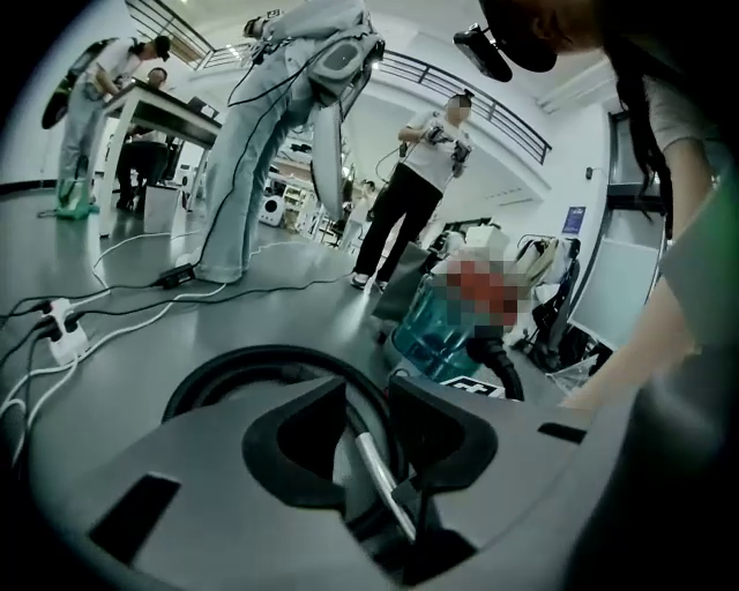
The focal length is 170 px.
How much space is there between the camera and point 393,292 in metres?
0.691

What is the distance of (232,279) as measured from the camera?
64.4 centimetres

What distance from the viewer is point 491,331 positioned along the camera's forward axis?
343 millimetres

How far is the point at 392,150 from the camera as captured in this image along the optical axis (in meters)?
3.060

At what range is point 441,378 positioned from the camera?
1.338 ft

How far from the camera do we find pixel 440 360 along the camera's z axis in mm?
407

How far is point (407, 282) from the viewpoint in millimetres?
662

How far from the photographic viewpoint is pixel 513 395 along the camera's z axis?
23.8 cm

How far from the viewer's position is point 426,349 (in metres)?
0.428
